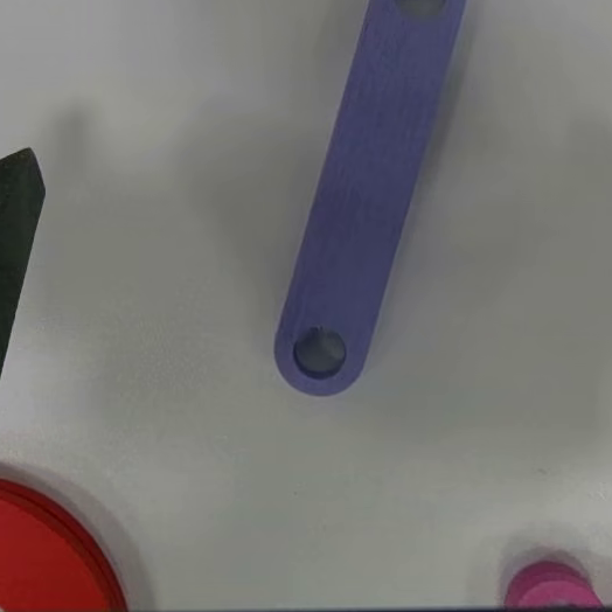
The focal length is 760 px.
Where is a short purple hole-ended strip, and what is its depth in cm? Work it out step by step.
Position in the image: (369, 171)
Edges: (324, 160), (416, 185)
Span in the image = sqrt((416 - 324)^2 + (185 - 160)^2) = 95 px
Actual span ≈ 1.8 cm
Depth = focal length * actual span / span in the image = 760 * 1.8 / 95 = 14.4 cm
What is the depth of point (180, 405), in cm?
15.5
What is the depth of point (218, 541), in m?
0.153
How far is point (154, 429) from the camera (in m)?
0.155
